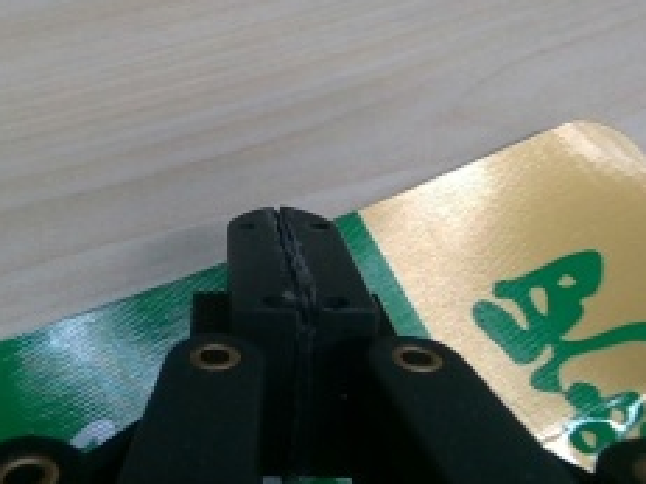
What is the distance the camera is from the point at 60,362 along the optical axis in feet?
0.347

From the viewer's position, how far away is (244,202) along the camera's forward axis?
12.4cm

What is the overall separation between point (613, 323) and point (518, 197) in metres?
0.030

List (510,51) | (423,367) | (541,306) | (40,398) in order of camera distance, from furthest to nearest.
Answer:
(510,51)
(541,306)
(40,398)
(423,367)

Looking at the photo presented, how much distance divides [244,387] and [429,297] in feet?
0.207

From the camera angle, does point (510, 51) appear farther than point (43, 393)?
Yes

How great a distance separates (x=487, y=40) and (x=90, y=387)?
12.0 centimetres

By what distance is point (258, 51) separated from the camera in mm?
141

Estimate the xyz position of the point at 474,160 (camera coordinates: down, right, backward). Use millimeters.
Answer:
(-17, 31, -136)

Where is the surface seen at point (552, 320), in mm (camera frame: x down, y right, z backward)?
(15, 43, -124)

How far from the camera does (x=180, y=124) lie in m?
0.130

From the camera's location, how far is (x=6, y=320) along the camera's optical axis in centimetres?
10.6

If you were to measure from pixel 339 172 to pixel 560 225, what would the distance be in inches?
1.81

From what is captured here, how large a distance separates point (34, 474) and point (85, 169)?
8.0 centimetres

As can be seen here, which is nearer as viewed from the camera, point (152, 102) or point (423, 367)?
point (423, 367)

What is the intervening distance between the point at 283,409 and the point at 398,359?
0.017m

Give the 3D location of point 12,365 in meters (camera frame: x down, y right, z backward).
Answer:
(0.023, -0.056, -0.104)

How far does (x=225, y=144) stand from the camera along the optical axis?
129 mm

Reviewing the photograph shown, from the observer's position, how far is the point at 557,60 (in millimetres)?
151

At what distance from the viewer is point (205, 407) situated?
2.47 inches

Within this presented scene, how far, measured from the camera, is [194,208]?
0.122m

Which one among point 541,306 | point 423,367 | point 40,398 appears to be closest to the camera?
point 423,367
